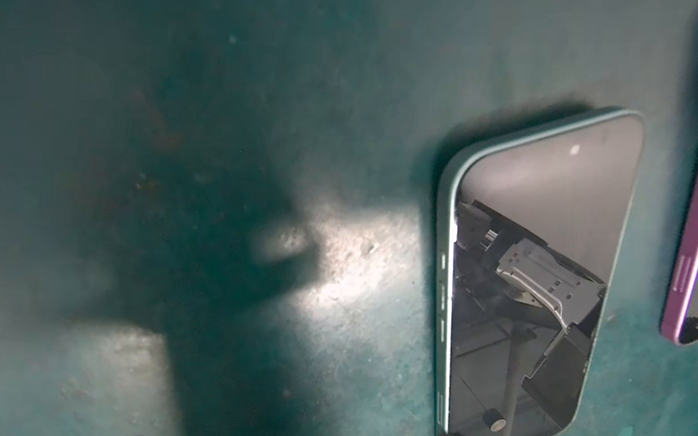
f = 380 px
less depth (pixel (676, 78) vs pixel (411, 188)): pixel (411, 188)
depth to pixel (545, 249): 14.9 cm
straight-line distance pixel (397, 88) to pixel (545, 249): 8.0 cm
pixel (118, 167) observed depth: 9.0 cm
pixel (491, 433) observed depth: 18.2 cm
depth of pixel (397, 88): 11.4 cm
